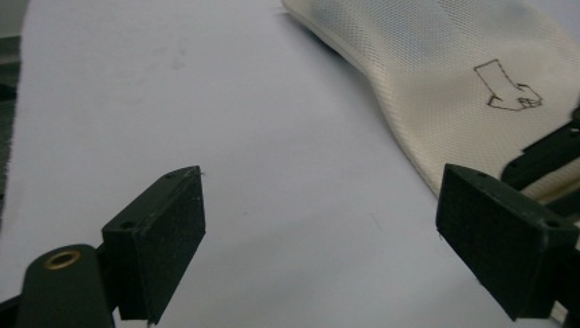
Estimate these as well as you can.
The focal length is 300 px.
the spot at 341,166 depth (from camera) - 21.0 cm
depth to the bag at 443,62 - 27.3 cm
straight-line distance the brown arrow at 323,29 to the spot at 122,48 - Brown arrow not found
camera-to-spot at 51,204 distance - 17.3 cm
